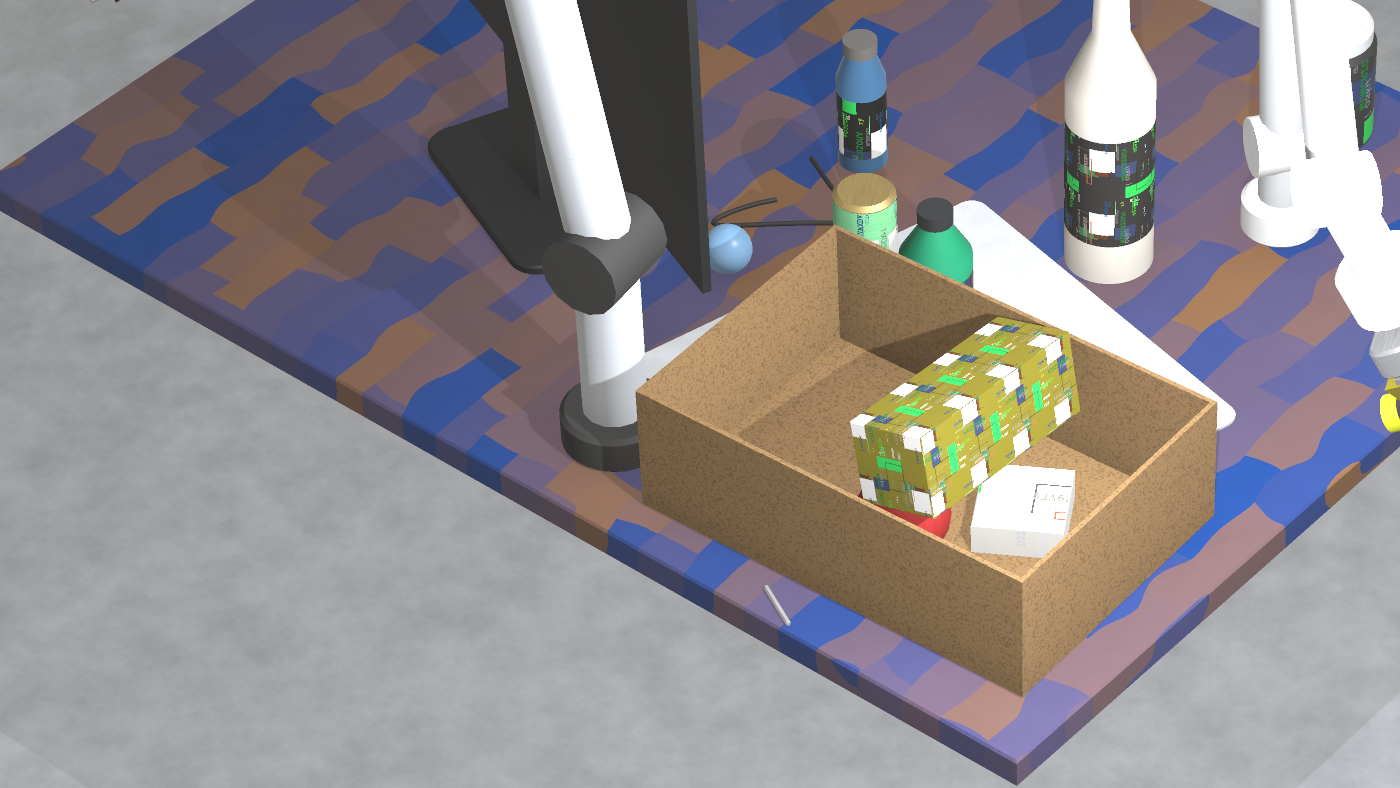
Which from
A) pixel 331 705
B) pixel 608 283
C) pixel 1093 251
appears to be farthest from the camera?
pixel 331 705

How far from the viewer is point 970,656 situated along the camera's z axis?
13.308 feet

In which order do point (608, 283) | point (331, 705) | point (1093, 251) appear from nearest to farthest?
point (608, 283) → point (1093, 251) → point (331, 705)

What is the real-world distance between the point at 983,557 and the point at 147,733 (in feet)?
4.83

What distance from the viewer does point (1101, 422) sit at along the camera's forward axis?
421.2 cm

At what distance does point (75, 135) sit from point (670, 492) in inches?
29.75

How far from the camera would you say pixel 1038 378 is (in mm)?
4121

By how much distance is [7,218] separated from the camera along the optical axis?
6.04m

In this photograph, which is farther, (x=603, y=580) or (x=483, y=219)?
(x=603, y=580)

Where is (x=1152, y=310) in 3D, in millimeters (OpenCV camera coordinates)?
(380, -70, 4391)

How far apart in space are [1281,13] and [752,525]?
629mm

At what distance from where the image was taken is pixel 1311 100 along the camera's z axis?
3.92m

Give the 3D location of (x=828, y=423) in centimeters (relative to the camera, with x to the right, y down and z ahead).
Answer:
(10.5, 2.4, 429.1)

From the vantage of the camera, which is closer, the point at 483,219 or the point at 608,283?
the point at 608,283

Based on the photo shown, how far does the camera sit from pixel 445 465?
5678 millimetres

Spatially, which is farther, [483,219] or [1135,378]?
[483,219]

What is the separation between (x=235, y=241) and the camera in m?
4.51

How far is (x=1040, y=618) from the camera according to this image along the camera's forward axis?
13.163 ft

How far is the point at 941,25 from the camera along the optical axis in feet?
15.44

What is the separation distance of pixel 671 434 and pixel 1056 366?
0.31 metres

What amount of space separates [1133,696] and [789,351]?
3.812ft

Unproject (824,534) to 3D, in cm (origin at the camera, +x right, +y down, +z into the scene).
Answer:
(9.7, 11.0, 409.3)

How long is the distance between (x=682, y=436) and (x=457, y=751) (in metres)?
1.26
